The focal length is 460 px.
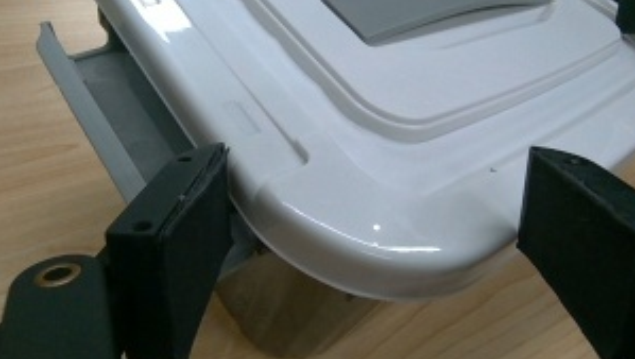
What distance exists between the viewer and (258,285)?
0.734 ft

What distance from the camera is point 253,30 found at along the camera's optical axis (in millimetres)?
166

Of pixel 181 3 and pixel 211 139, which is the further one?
pixel 181 3

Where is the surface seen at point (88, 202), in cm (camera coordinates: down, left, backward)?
(1.1, 11.1, -22.8)

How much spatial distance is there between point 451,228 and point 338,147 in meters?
0.034

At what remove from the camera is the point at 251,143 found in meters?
0.108

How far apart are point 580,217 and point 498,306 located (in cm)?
19.1

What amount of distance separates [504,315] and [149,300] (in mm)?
226

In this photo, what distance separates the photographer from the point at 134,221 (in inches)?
2.85

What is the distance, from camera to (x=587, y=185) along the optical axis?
3.16 inches

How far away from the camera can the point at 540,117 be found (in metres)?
0.167

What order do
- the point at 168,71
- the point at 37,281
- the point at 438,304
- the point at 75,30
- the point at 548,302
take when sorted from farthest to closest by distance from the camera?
the point at 75,30
the point at 548,302
the point at 438,304
the point at 168,71
the point at 37,281

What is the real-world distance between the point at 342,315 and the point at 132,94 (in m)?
0.138

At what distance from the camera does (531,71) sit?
0.599 ft

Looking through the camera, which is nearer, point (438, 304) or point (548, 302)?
point (438, 304)

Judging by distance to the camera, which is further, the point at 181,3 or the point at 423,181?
the point at 181,3

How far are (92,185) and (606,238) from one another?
22.7 centimetres

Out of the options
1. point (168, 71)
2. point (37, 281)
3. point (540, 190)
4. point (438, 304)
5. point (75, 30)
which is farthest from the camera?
point (75, 30)

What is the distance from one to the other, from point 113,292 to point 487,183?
0.095 m

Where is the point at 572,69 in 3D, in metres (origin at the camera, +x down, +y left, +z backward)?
(-0.047, -0.108, -0.188)

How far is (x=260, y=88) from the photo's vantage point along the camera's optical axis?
0.130 meters

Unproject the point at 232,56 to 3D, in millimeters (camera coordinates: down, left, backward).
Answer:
(-38, 26, -141)

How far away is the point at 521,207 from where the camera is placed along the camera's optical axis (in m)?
0.104
